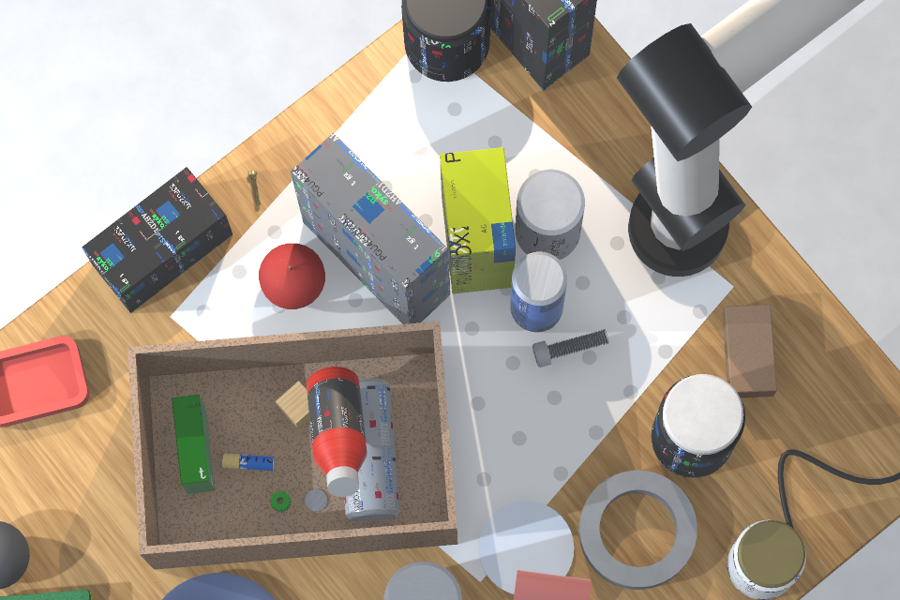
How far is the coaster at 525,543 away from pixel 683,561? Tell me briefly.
Best guess: 16 cm.

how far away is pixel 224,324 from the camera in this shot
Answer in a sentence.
The camera is 279 cm from pixel 224,324.

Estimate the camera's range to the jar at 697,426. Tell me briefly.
Roughly 262 cm from the viewpoint.

